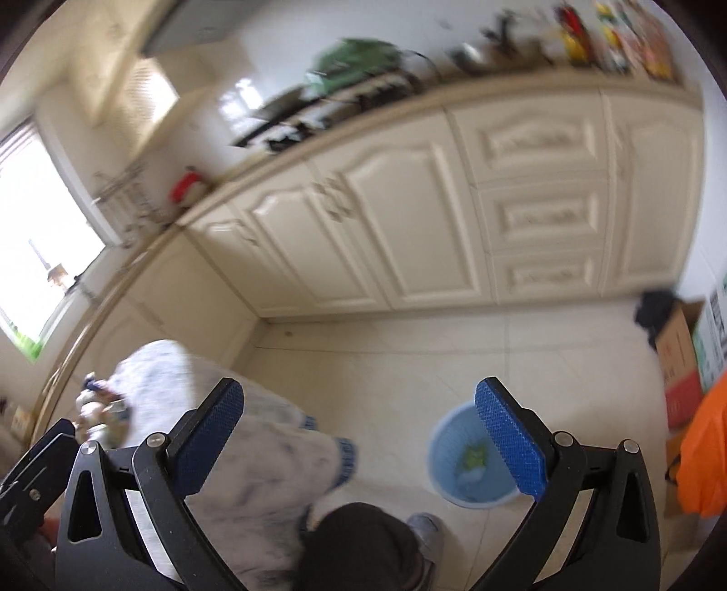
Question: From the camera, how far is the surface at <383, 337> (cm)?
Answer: 116.1 centimeters, roughly.

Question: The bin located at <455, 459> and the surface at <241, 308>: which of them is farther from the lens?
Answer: The surface at <241, 308> is farther.

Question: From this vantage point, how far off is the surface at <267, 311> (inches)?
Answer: 57.6 inches, roughly.

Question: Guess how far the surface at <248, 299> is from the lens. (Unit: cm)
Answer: Looks like 143.8 centimeters.

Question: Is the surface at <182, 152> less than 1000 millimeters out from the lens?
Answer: No.

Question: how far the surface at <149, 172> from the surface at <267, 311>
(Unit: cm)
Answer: About 130.8 centimeters, straight-line.

